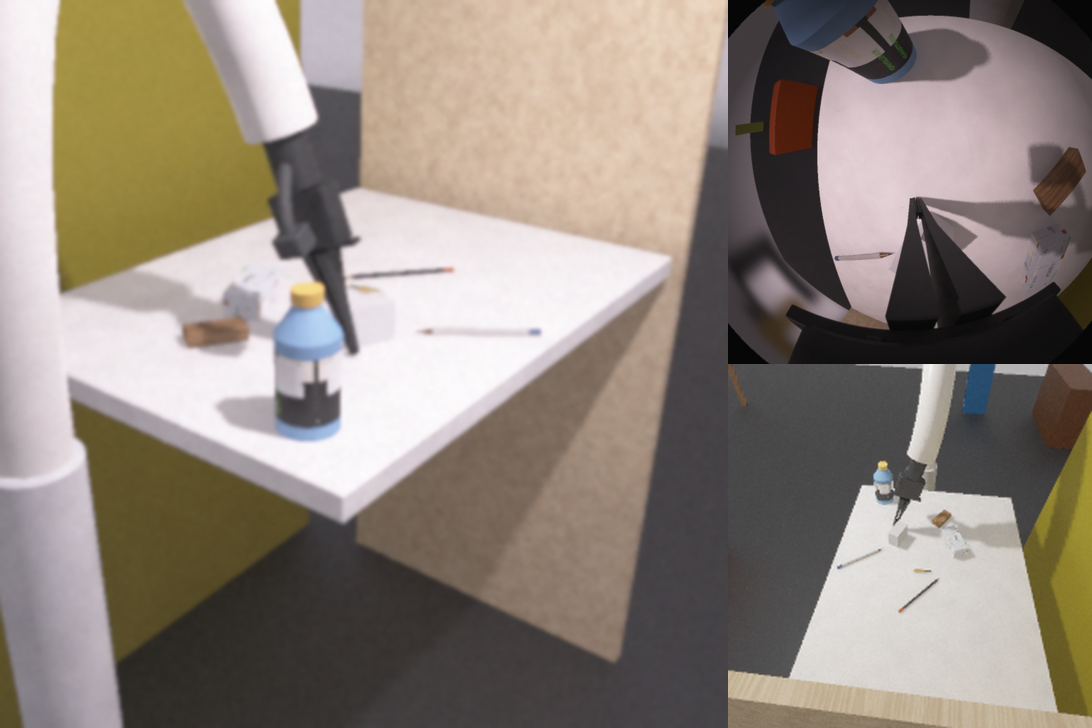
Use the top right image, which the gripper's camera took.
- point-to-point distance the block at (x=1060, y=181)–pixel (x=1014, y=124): 7 centimeters
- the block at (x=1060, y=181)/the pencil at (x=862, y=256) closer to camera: The block
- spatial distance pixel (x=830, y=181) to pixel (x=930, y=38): 21 centimeters
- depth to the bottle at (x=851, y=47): 5 centimeters
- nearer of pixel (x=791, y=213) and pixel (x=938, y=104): Pixel (x=938, y=104)
